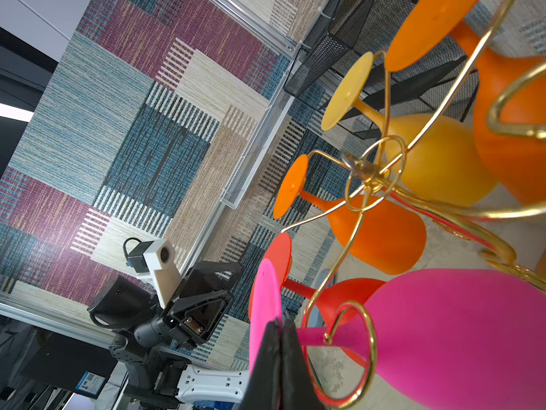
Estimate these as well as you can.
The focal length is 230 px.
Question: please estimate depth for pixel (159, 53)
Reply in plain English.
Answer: Approximately 67.8 centimetres.

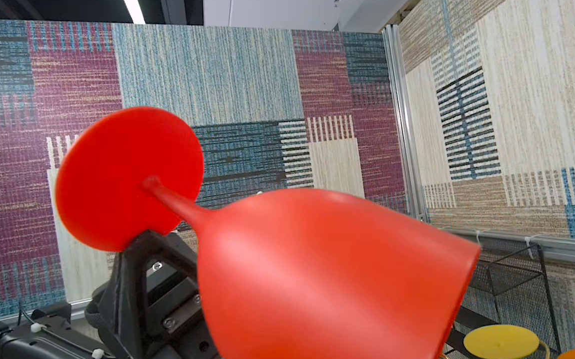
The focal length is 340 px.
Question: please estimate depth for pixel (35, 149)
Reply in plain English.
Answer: Approximately 76.7 centimetres.

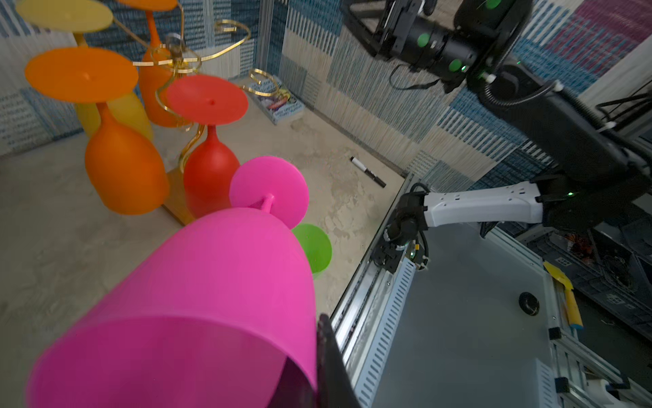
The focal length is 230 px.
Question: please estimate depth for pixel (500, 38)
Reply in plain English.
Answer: Approximately 30.7 centimetres.

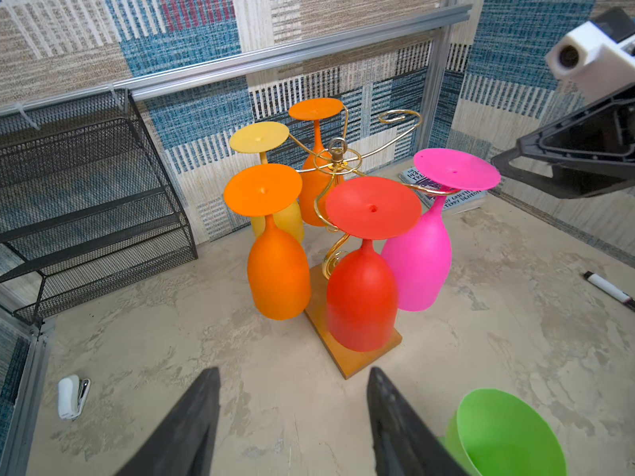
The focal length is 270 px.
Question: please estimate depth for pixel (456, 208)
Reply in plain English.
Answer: Approximately 72.5 centimetres.

